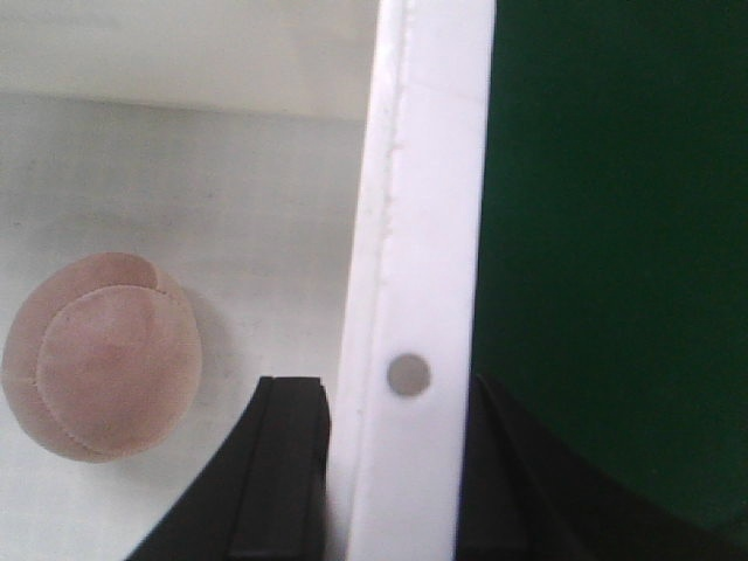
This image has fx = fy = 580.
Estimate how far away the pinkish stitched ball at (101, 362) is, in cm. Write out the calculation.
True size ≈ 8.0 cm
Edge pixels: (69, 265), (132, 452)
Size in pixels = √((132 - 69)² + (452 - 265)²) = 197 px
Distance from the camera = focal length × true size / size in pixels = 580 × 8.0 / 197 = 23.6 cm
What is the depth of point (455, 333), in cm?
8.1
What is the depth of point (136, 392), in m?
0.230
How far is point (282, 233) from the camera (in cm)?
29.4
